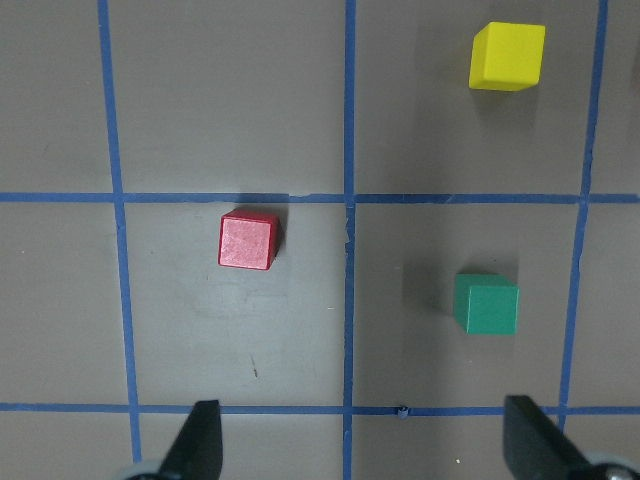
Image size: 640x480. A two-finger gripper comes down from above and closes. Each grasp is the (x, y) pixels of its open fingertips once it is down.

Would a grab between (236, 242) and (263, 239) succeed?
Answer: No

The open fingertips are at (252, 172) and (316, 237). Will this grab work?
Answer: No

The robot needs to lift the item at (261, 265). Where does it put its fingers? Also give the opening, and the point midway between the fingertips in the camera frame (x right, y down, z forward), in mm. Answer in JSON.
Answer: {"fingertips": [[214, 233], [285, 241]], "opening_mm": 70, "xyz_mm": [-78, -2, 466]}

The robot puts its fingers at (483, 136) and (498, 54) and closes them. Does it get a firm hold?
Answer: No

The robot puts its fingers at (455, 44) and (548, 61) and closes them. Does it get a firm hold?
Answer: Yes

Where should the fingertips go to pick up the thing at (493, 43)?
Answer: [[454, 71], [548, 45]]

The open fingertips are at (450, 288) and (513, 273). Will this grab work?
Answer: Yes

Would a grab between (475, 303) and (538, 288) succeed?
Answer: No

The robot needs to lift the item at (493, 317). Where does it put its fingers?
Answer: [[445, 316], [518, 282]]

